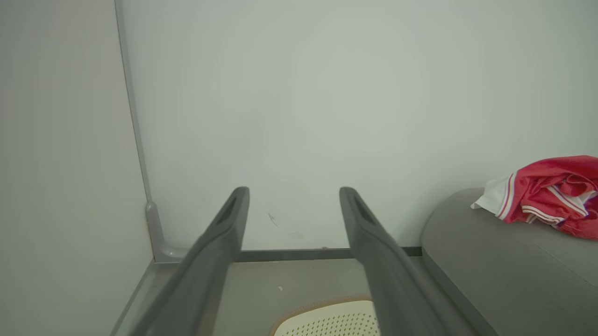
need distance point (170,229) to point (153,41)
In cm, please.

Roughly 49.8 centimetres.

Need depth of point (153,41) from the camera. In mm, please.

Roughly 466 millimetres.

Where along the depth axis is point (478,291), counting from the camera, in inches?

Roughly 21.5 inches.

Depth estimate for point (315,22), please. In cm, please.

Roughly 49.7 centimetres.

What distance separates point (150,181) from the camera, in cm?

Roughly 58.3 centimetres.

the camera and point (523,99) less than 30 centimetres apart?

No.

